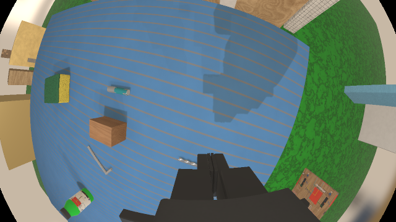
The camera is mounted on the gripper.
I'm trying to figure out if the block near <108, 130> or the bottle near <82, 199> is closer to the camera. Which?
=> The block.
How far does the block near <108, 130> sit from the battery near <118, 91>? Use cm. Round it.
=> Approximately 6 centimeters.
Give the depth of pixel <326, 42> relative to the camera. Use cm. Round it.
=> Approximately 86 centimeters.
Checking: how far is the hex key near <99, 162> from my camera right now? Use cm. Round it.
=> Approximately 21 centimeters.
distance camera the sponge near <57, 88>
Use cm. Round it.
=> Approximately 16 centimeters.
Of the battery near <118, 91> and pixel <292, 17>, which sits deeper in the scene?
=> Pixel <292, 17>.
